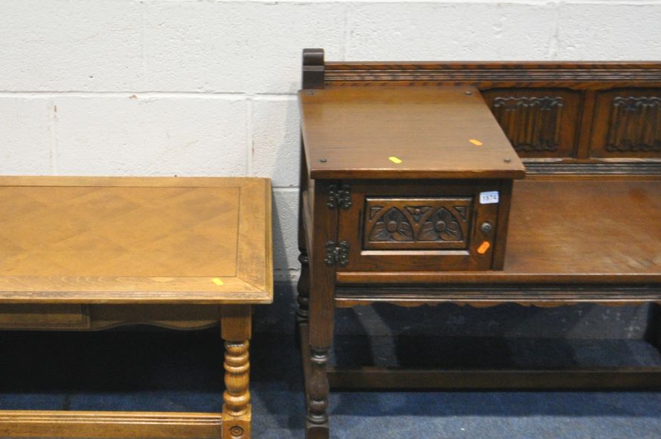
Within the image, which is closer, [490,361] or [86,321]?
[86,321]

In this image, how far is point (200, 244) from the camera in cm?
228

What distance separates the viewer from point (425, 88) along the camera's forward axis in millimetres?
2484

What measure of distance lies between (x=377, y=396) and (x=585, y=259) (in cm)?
67

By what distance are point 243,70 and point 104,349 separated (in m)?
0.87

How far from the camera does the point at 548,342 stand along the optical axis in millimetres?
2883

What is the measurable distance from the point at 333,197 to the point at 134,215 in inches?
22.8

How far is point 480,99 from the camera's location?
2416mm

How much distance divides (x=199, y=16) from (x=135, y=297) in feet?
2.47

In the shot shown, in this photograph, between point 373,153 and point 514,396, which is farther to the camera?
point 514,396

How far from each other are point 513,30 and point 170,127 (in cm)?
90

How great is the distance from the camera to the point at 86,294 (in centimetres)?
208

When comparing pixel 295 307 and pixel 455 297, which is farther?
pixel 295 307

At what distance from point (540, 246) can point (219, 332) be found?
94 centimetres

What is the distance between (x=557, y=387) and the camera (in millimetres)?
2614

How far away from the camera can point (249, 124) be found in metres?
2.56

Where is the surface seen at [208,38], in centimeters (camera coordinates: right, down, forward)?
(-31, -45, 244)

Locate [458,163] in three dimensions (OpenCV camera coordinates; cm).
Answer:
(26, -12, 207)

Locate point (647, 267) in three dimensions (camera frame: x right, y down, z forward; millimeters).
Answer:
(682, 103, 2231)

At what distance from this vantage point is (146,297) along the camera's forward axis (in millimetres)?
2093

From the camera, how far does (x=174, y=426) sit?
7.50 feet
